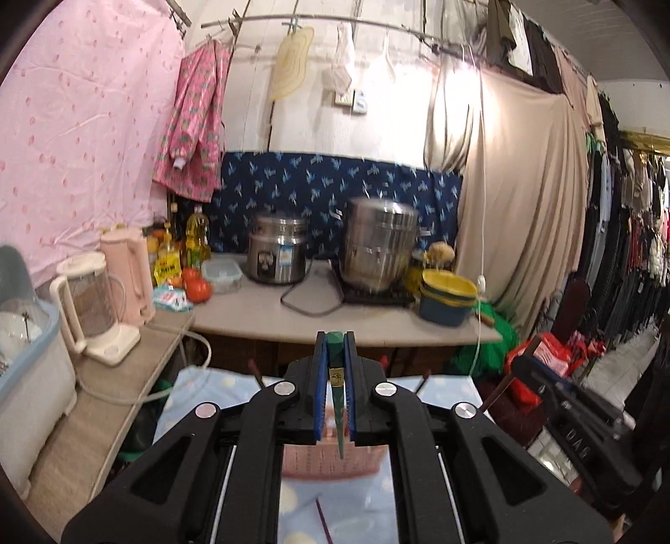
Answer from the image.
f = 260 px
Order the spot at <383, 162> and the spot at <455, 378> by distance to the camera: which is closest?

The spot at <455, 378> is the nearer one.

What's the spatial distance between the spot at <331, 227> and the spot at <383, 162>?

Estimated: 40.3 centimetres.

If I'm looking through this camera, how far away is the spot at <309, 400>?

That's 8.1 centimetres.

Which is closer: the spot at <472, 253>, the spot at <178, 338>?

It's the spot at <178, 338>.

